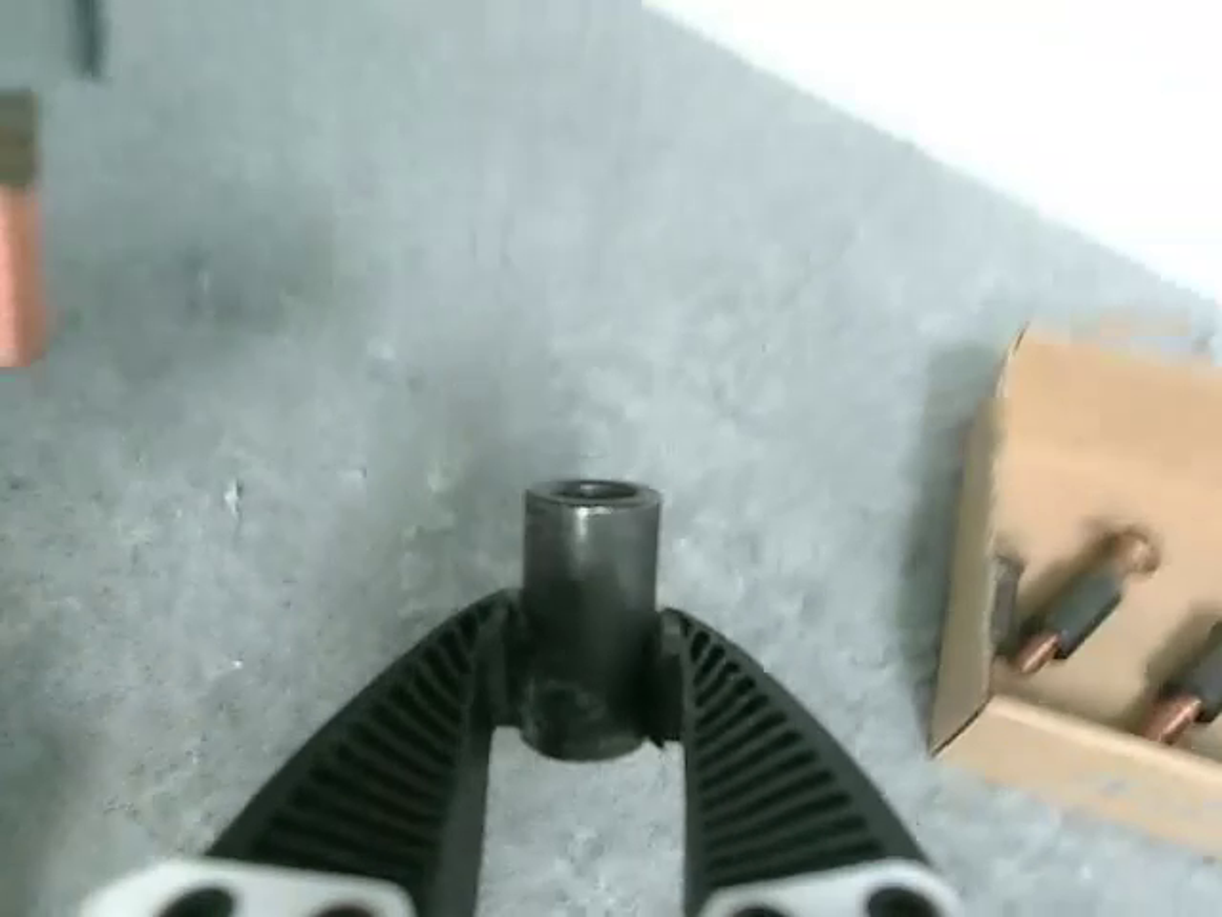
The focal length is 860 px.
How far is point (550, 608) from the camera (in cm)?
11.2
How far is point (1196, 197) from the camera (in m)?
0.395
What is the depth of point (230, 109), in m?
0.446
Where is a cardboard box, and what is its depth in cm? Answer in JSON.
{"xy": [1096, 440], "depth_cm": 34.4}
